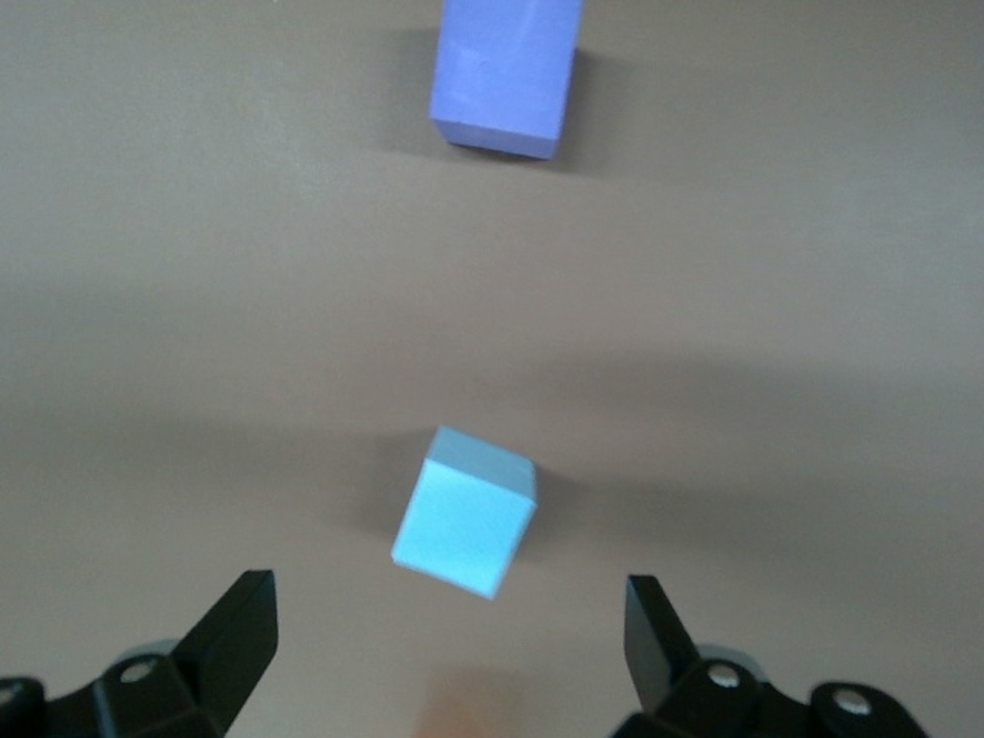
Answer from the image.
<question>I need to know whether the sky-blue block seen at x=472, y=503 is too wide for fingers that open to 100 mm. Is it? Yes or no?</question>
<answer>no</answer>
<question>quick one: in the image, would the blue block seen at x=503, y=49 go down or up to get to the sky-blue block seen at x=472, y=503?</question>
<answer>down</answer>
